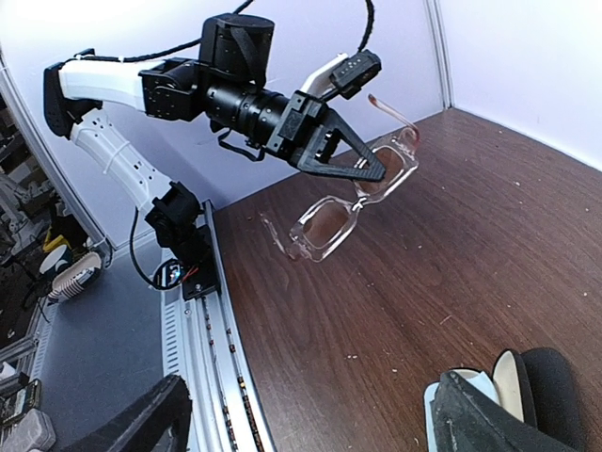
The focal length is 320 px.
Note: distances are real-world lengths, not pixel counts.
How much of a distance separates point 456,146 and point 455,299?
402 mm

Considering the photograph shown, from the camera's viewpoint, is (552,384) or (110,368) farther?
(110,368)

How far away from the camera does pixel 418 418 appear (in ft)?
0.882

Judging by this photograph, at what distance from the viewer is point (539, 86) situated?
0.515 m

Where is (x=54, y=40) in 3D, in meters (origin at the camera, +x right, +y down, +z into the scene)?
(-0.517, -0.377, 0.436)

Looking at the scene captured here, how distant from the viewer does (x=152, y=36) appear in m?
0.520

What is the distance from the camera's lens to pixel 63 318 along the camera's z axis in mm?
559

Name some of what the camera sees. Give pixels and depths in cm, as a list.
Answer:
- case (554, 386): 21.0 cm

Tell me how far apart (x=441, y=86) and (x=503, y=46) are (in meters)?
0.264

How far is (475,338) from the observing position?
314 millimetres

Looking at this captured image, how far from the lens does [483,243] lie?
41.4 cm

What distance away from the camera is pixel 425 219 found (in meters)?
0.489

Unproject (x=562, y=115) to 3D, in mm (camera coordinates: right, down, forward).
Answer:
(536, -226, 491)

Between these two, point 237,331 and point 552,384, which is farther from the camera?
point 237,331

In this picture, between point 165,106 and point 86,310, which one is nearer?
point 165,106

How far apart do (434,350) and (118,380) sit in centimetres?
45.5

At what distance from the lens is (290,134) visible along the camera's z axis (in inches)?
10.76

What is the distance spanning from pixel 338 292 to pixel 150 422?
37.8cm
